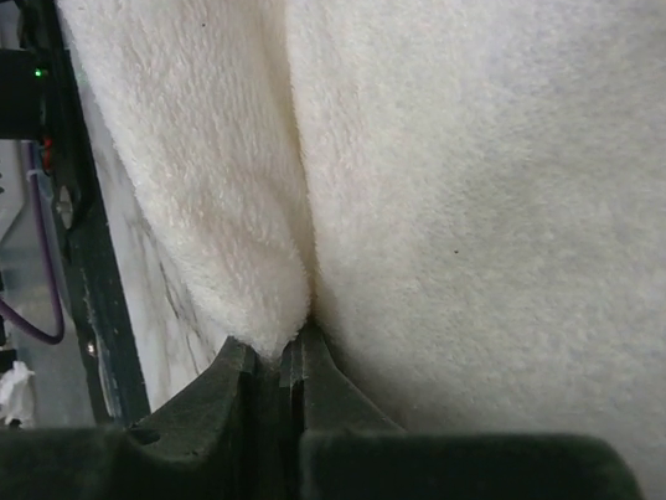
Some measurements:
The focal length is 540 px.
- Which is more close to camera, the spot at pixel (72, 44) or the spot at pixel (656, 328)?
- The spot at pixel (656, 328)
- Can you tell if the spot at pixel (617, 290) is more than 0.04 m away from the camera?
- Yes
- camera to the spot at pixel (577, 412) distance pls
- ~0.093 m
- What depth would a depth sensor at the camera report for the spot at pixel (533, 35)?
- ~0.092 m
